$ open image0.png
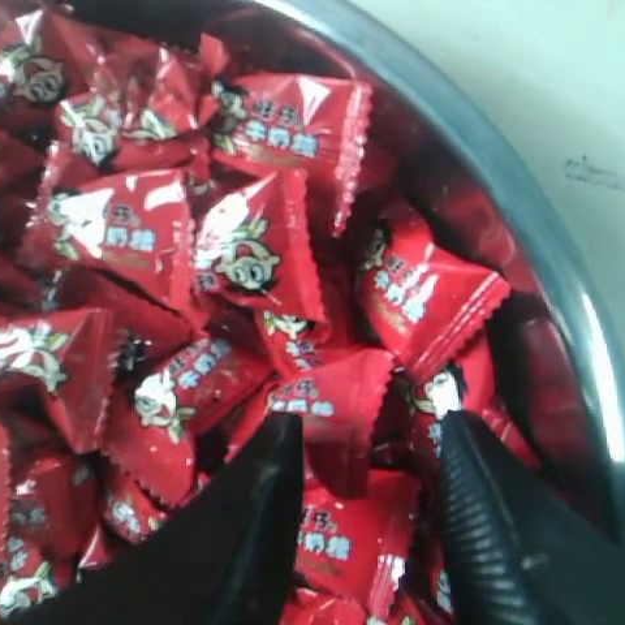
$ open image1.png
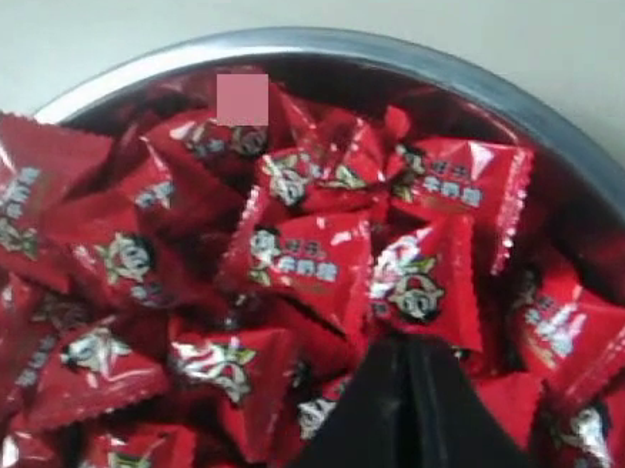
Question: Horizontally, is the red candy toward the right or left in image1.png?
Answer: right

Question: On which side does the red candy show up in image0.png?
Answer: right

